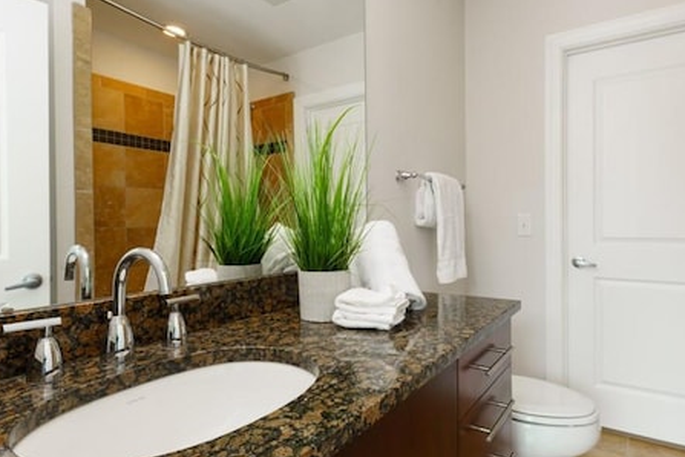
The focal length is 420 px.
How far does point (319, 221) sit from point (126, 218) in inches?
17.2

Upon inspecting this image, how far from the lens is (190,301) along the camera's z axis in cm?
102

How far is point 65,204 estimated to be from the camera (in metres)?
0.82

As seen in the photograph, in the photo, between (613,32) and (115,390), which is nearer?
(115,390)

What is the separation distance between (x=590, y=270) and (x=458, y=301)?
1125 mm

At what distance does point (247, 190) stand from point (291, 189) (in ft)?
0.41

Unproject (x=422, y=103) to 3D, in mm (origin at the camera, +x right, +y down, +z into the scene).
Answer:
(372, -576, 1929)

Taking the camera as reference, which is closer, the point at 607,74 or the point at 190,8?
the point at 190,8

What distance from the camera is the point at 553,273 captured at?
2.09m

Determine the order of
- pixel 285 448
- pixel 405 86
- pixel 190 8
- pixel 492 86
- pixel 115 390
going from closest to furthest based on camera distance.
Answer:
pixel 285 448
pixel 115 390
pixel 190 8
pixel 405 86
pixel 492 86

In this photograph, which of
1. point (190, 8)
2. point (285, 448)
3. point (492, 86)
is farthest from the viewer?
point (492, 86)

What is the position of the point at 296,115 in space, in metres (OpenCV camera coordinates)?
(-0.14, -0.35, 1.31)

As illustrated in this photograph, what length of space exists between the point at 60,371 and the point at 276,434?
1.47ft

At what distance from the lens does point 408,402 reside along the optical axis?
0.74 meters

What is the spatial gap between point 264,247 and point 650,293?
72.0 inches

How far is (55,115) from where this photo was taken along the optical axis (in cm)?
81

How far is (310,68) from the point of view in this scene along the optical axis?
1357 millimetres

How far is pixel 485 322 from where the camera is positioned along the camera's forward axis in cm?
106

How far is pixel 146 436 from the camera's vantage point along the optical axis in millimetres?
704

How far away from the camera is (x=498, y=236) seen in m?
2.26

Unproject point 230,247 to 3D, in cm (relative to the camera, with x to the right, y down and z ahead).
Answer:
(-29, 5, 116)

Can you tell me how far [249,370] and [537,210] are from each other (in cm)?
178
